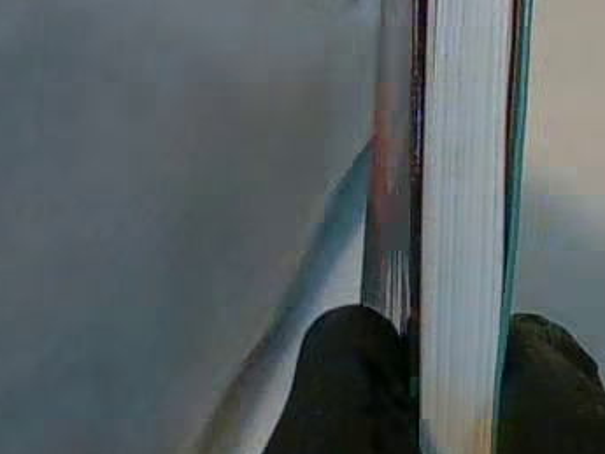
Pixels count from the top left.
From the look of it, the book seen at (x=467, y=155) is 0.074 m from the camera.
For point (x=505, y=228) versus point (x=35, y=13), the deeper object is point (x=35, y=13).
From where the picture was taken, point (x=411, y=446) is about 0.069 m away.
The direct distance between point (x=35, y=13) and the book seen at (x=467, y=155) works out to 0.244 m.
